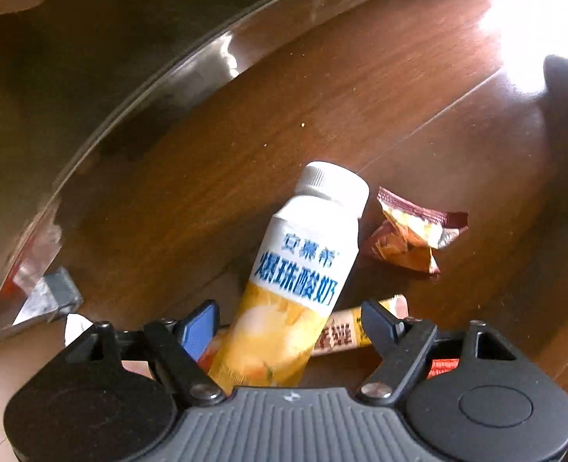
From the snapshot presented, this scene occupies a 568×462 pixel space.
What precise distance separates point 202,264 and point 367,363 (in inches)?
5.22

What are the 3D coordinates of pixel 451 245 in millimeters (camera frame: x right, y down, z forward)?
(113, 10, 175)

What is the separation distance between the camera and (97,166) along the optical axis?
0.178 meters

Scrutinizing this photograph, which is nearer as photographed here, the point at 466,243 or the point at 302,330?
the point at 302,330

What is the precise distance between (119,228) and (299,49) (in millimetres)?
178

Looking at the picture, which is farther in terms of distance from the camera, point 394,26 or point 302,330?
point 394,26

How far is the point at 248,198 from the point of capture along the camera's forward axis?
0.182m

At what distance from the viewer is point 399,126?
172 mm

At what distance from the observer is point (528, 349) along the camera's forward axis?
17.6 centimetres

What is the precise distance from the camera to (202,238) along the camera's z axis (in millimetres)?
186

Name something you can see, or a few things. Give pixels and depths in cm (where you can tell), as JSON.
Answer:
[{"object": "crumpled foil wrapper", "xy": [411, 236]}, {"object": "yogurt bottle", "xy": [294, 271], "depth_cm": 11.7}, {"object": "snack stick wrapper", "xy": [344, 330], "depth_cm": 16.7}, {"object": "wooden floor", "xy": [411, 103], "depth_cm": 17.0}]

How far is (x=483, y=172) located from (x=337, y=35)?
0.141 metres

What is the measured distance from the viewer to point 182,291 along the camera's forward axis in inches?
7.46

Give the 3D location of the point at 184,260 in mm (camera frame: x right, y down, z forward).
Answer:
(-67, 20, 188)

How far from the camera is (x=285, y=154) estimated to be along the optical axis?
0.585ft

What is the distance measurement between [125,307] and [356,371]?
17.6cm

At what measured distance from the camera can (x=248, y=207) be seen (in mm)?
182
